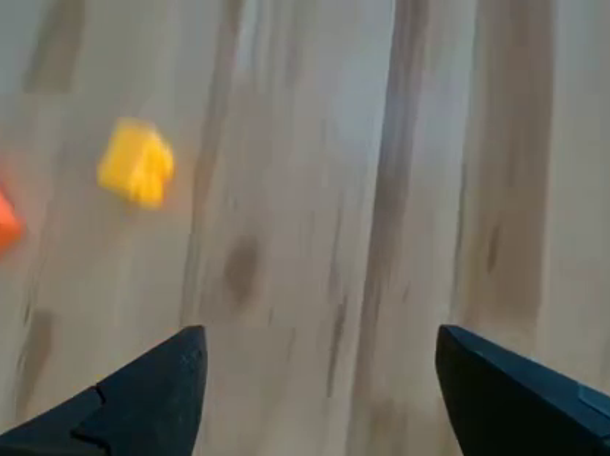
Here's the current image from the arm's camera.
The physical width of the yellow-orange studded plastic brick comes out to 3.6cm.
